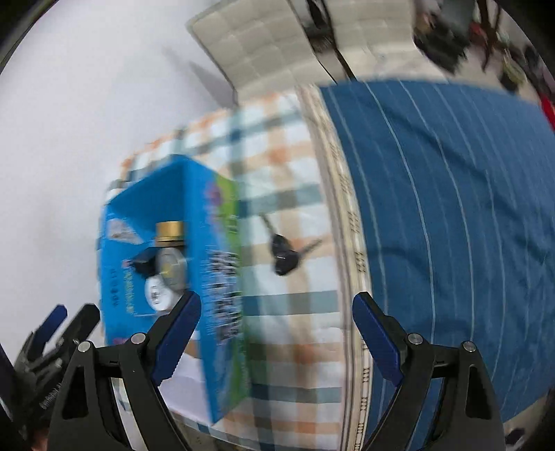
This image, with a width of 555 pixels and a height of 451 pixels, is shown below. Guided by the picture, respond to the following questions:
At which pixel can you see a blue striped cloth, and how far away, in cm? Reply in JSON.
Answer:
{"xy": [450, 208], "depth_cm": 20.6}

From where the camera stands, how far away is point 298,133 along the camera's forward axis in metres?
0.293

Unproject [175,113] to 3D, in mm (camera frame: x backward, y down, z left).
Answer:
(-634, -454, 371)

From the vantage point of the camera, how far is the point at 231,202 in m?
0.291

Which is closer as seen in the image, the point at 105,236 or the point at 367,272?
the point at 367,272

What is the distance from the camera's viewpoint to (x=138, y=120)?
1.577ft

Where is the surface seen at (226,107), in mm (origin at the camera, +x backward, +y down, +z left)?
(-984, -699, 266)

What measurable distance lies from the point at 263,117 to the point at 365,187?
0.670ft

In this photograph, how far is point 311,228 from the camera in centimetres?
26.8

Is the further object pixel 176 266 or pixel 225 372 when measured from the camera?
pixel 176 266

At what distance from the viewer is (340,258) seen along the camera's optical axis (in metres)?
0.251

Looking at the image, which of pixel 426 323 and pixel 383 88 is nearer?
pixel 426 323

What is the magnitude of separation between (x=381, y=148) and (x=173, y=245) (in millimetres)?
317

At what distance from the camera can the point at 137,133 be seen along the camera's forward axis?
0.485 metres

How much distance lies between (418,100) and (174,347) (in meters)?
0.406

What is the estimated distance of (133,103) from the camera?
0.446 meters

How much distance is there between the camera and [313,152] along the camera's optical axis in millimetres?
281

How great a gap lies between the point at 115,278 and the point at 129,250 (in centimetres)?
5.8
